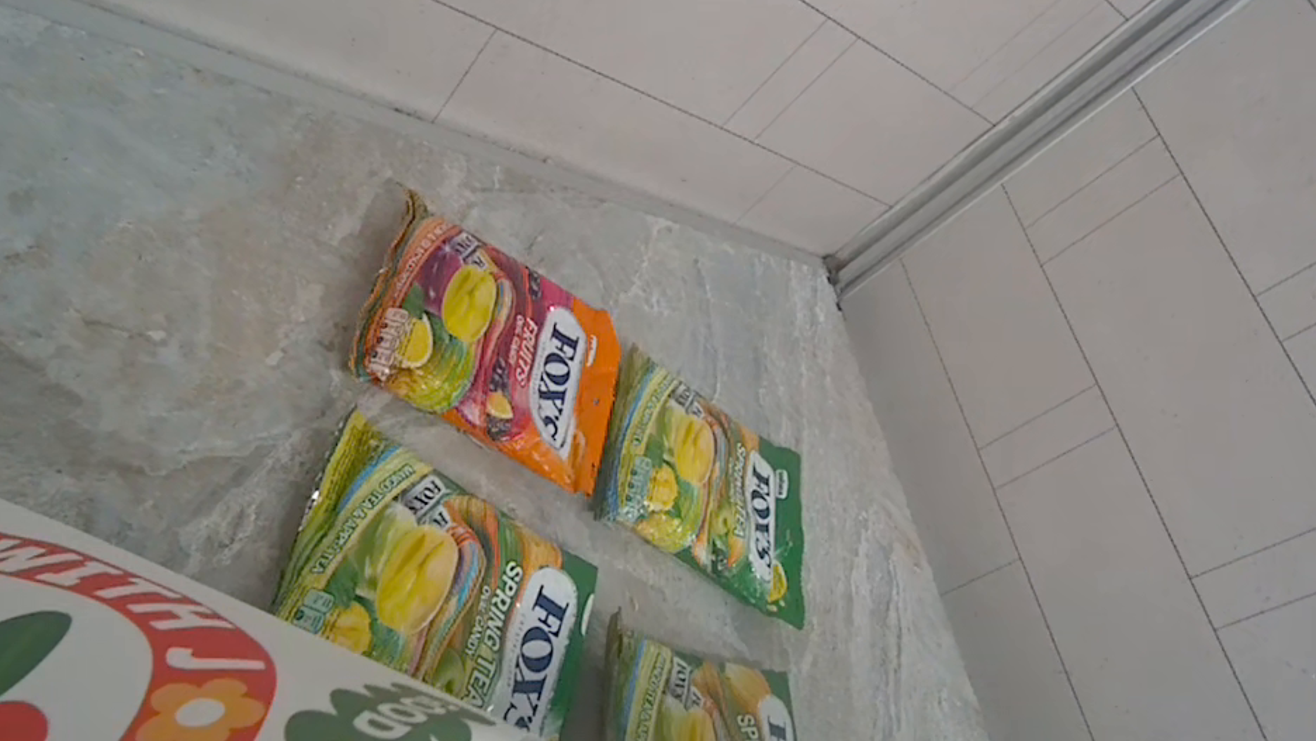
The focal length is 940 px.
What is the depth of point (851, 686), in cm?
66.2
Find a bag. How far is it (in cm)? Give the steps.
Pixel: (475, 335)
Edge pixels: (376, 279), (611, 405)
Apparent span = sqrt((611 - 376)^2 + (405 - 279)^2) = 267 px
Physical span ≈ 16.2 cm
Distance = focal length * physical span / apparent span = 940 * 16.2 / 267 = 57.0 cm
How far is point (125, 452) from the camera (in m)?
0.41
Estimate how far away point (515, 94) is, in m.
0.68
